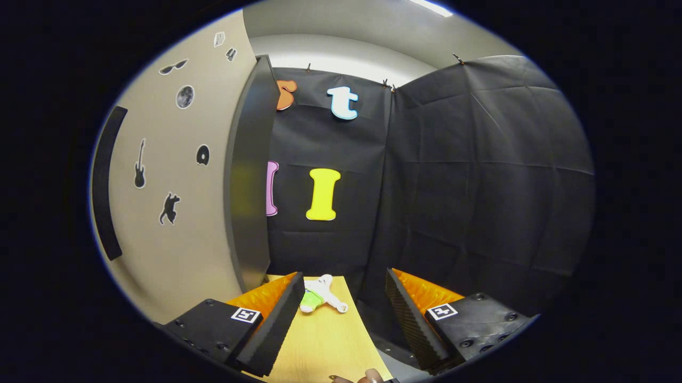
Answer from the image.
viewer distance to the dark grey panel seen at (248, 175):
44 centimetres
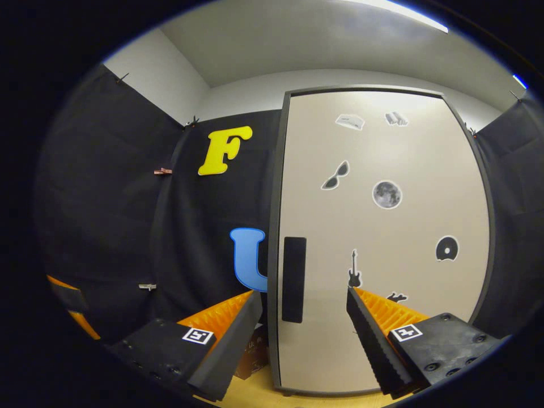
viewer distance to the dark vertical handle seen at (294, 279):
26 centimetres
